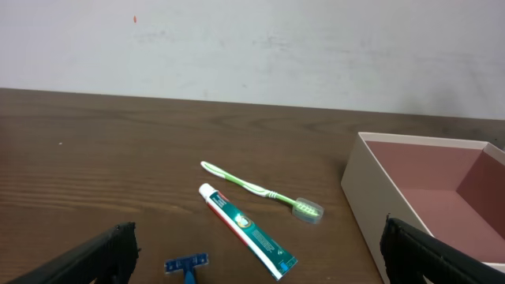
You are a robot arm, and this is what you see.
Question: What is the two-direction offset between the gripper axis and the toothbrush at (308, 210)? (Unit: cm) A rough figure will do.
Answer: right: 7, then down: 14

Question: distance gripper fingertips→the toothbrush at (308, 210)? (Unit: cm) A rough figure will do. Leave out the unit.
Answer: 24

